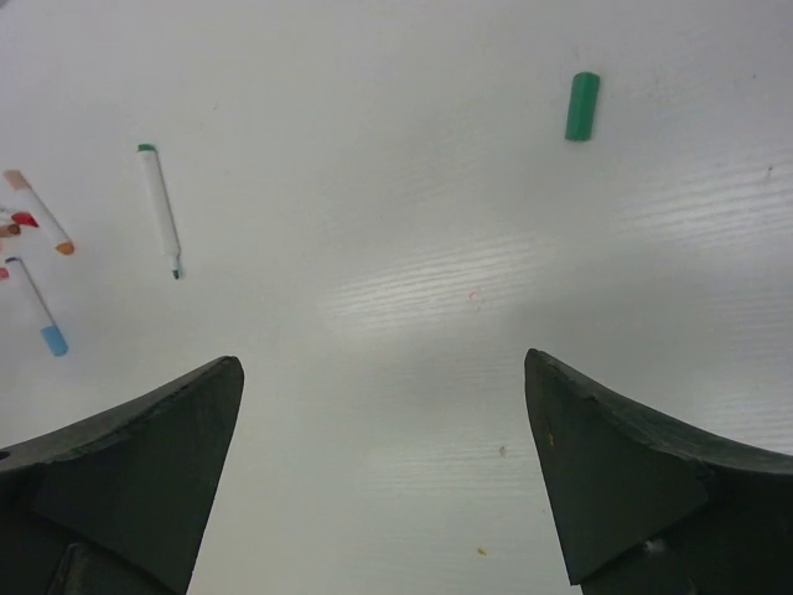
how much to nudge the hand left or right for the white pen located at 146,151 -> left: 7.7 in
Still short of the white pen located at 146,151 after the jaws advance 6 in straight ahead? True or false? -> true
